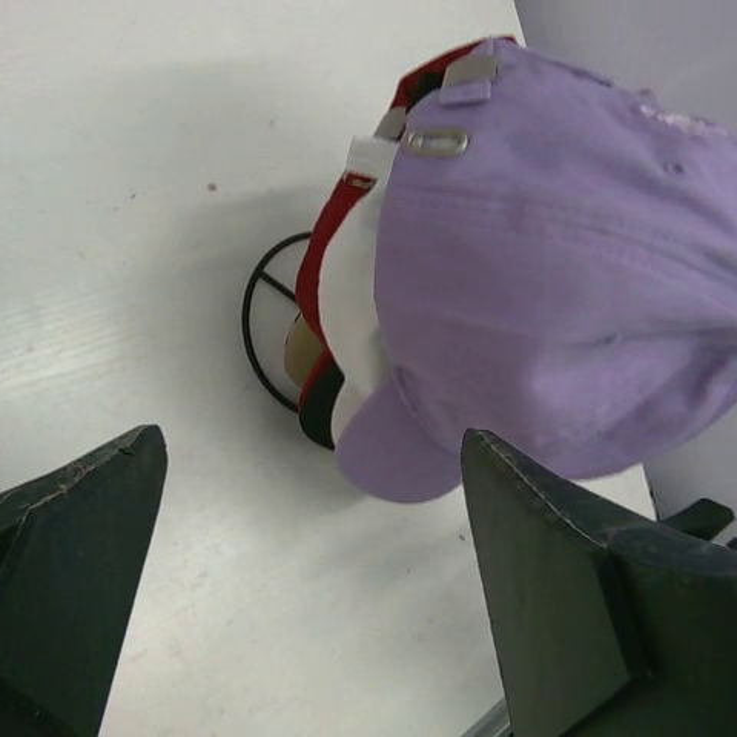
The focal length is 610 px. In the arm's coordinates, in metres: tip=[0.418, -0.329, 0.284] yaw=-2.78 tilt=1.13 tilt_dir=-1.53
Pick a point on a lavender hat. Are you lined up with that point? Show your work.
Lavender hat: pixel (584, 261)
Spot straight below the gripper: (87, 454)
Gap right in the image ~ 0.092 m
Gap up in the image ~ 0.059 m
Image right, in the arm's axes = (cos(yaw), sin(yaw)) = (cos(-2.78), sin(-2.78)) = (-0.935, -0.354)
Image up, in the arm's axes = (-sin(yaw), cos(yaw)) = (0.354, -0.935)
Move = gap right * image right + gap up * image up = 0.092 * (-0.935, -0.354) + 0.059 * (0.354, -0.935) = (-0.065, -0.088) m
Goal = tip + move = (0.418, -0.329) + (-0.065, -0.088) = (0.353, -0.417) m
Distance to move = sqrt((-0.065)**2 + (-0.088)**2) = 0.109 m
Lined up (within 0.02 m)? 0.109 >= 0.02, so no
